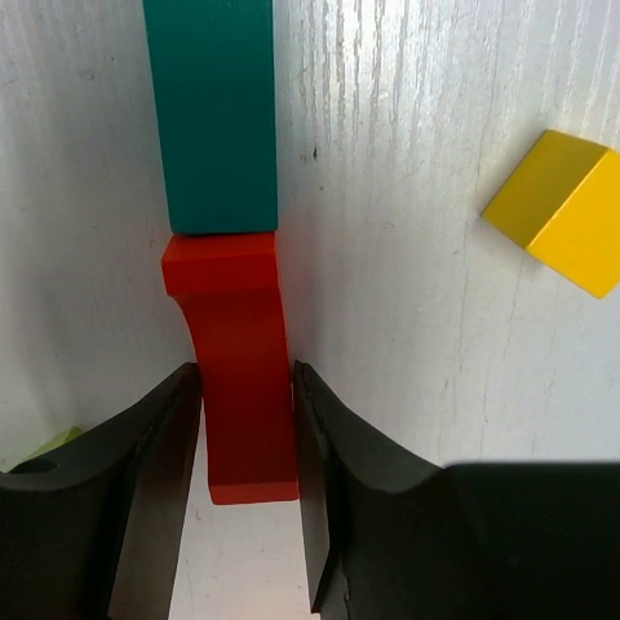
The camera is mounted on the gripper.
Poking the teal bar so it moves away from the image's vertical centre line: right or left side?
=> right
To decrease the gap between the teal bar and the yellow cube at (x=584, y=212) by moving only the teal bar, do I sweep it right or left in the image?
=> right
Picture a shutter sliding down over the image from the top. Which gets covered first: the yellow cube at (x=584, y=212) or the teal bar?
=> the teal bar
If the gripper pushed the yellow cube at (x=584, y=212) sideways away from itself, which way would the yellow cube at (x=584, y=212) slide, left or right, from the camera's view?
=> right
